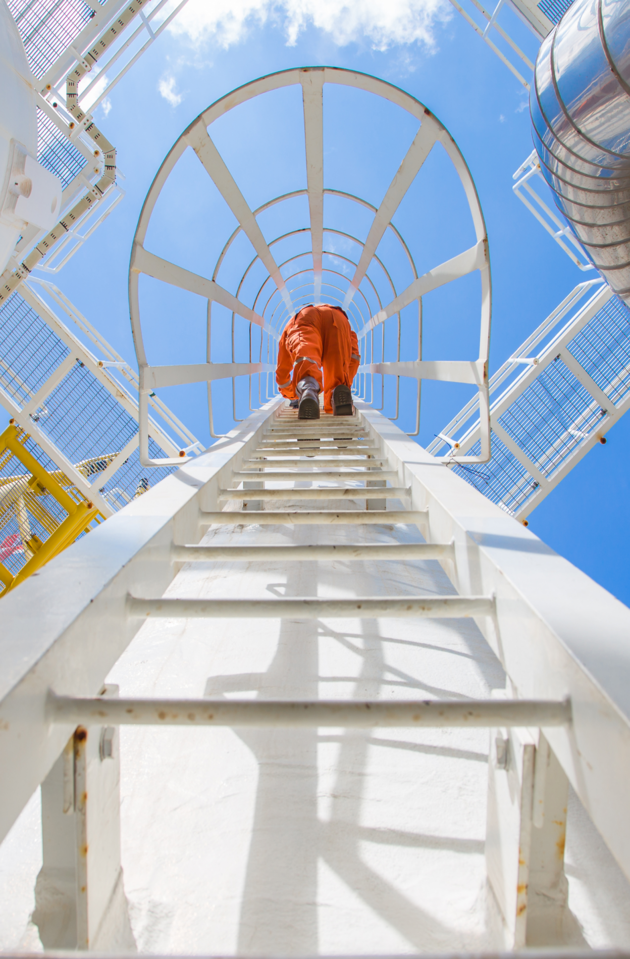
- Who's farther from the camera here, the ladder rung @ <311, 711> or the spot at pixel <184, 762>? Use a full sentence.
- Between the spot at pixel <184, 762> and the ladder rung @ <311, 711>, the one that lies farther from the camera is the spot at pixel <184, 762>.
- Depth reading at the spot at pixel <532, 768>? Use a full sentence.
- From the lens, the spot at pixel <532, 768> is about 590 millimeters away.
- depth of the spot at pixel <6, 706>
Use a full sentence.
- The image puts the spot at pixel <6, 706> at a depth of 542 millimeters.
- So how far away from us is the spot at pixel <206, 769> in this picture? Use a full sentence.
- In this image, the depth of the spot at pixel <206, 769> is roughly 753 millimeters.
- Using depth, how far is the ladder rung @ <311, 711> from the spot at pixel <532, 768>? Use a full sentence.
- In the real scene, the ladder rung @ <311, 711> and the spot at pixel <532, 768> are separated by 216 millimeters, point to point.
